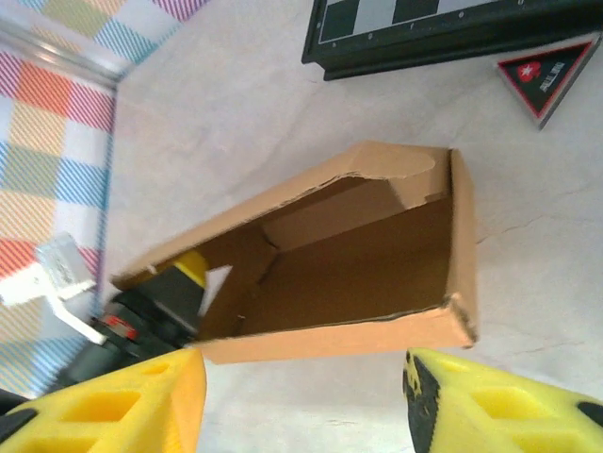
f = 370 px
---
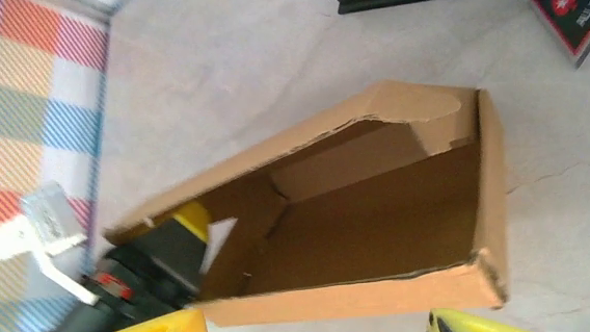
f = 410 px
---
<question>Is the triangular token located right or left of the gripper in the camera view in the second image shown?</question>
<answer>right</answer>
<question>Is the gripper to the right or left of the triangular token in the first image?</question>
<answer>left</answer>
